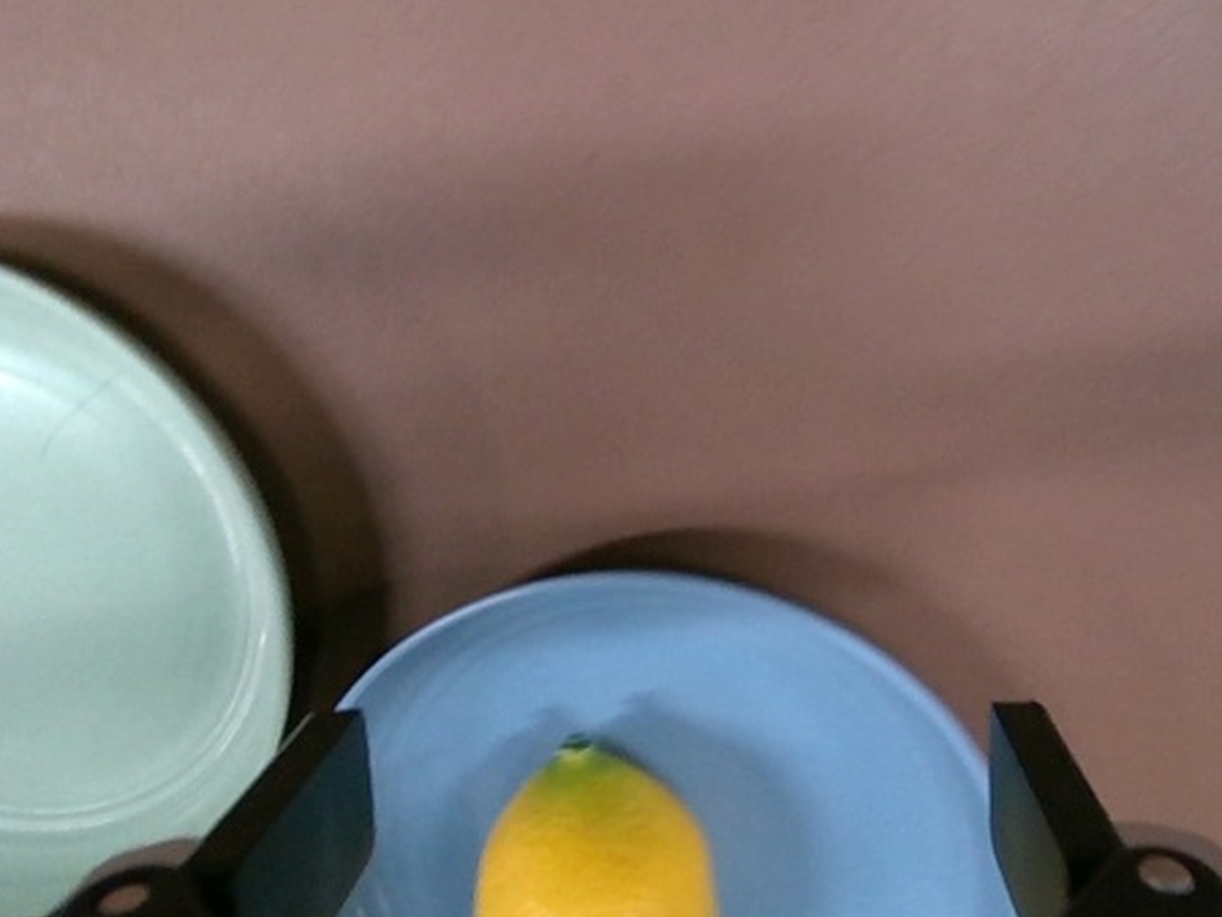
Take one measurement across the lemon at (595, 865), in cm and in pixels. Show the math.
Physical size ≈ 5.7 cm
Edges: (480, 865), (708, 865)
Apparent size = 708 - 480 = 228 px
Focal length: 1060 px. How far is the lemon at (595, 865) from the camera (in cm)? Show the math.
Distance from the camera = focal length · physical size / apparent size = 1060 · 5.7 / 228 = 26.5 cm
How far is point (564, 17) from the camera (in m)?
0.25
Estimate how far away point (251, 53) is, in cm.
25.9
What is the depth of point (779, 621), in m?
0.27
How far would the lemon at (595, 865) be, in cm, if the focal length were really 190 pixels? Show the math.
Distance from the camera = focal length · physical size / apparent size = 190 · 5.7 / 228 = 4.8 cm
